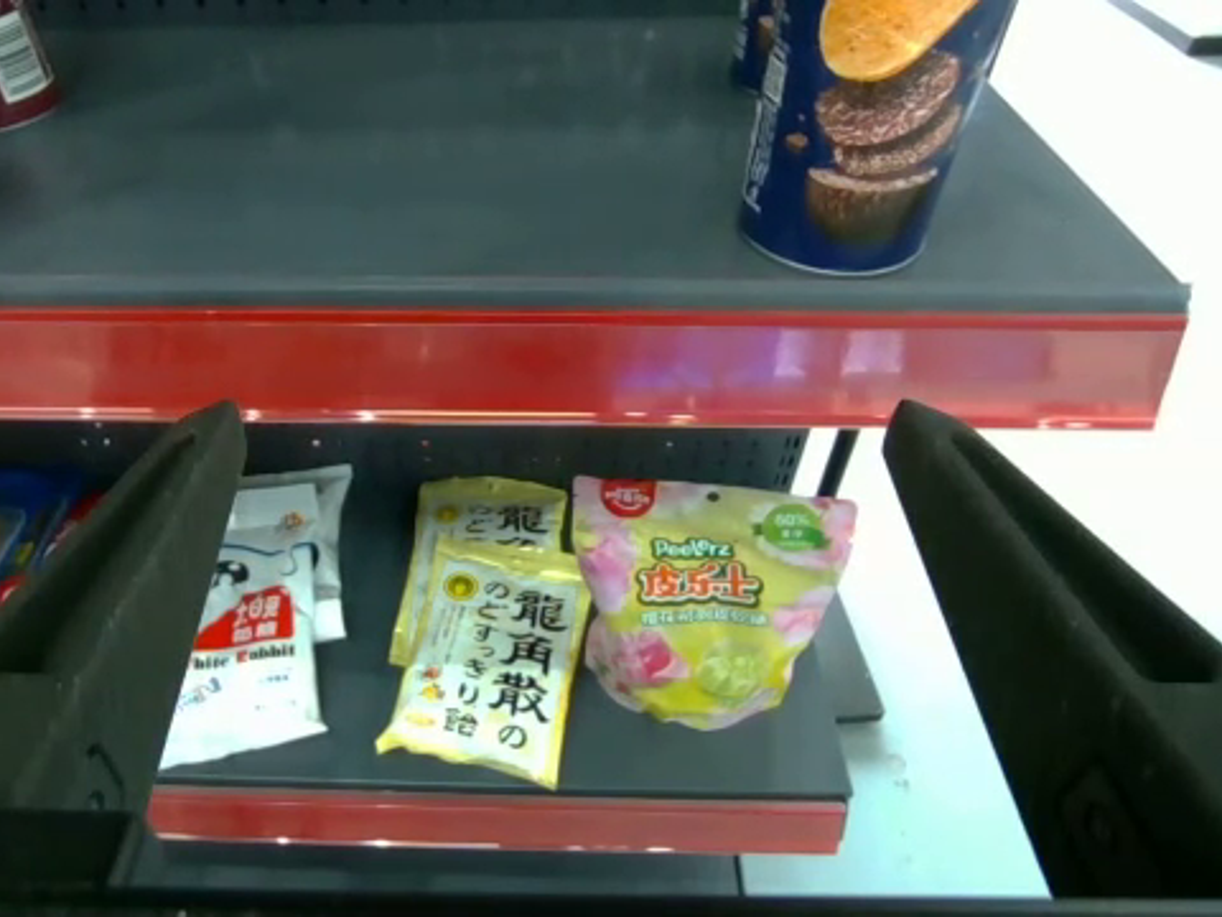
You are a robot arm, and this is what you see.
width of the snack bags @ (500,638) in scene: 123 mm
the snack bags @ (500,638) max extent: 182 mm
